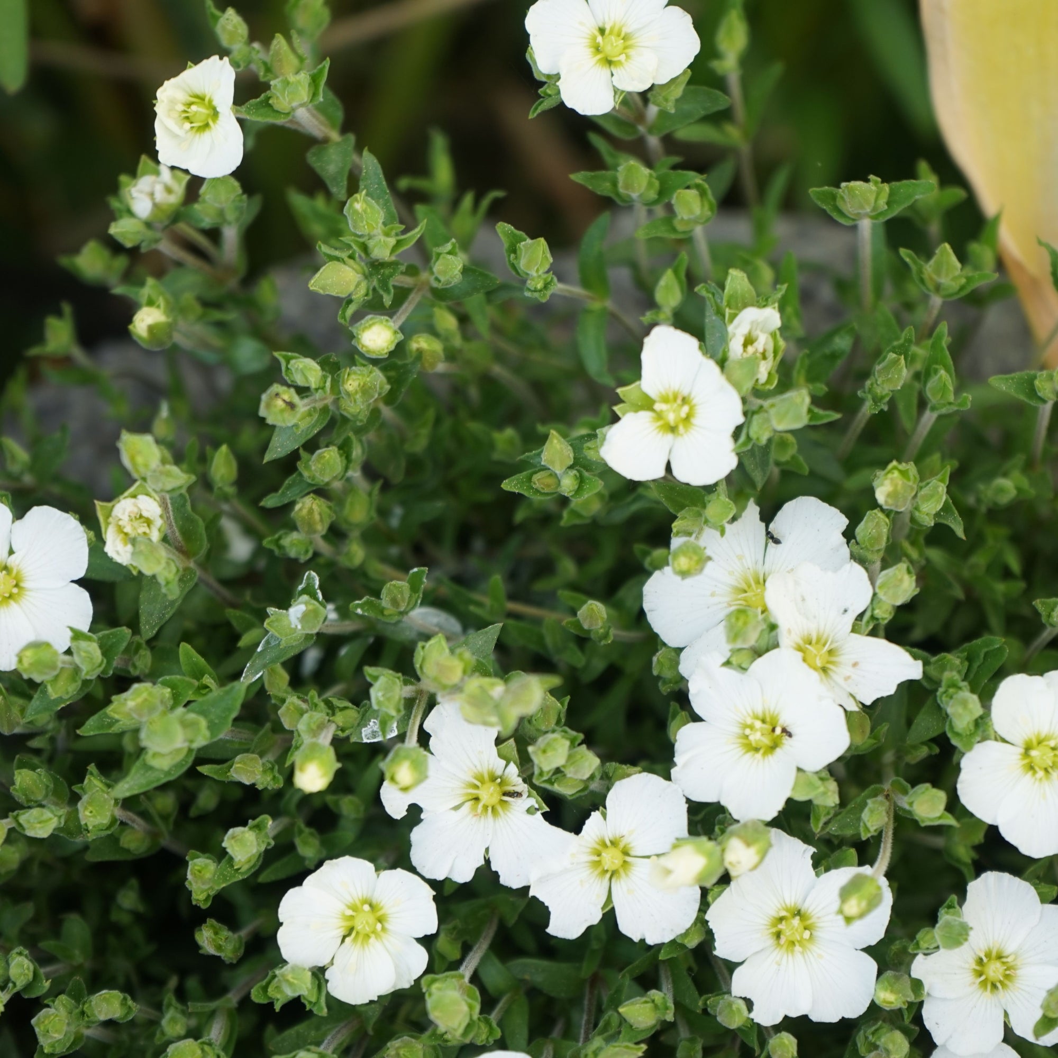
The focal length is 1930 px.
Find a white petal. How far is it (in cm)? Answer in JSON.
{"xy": [873, 667], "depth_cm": 21.8}
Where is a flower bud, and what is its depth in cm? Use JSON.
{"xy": [687, 864], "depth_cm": 20.5}
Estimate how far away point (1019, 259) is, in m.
0.278
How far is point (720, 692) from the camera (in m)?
0.217
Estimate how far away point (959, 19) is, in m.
0.273
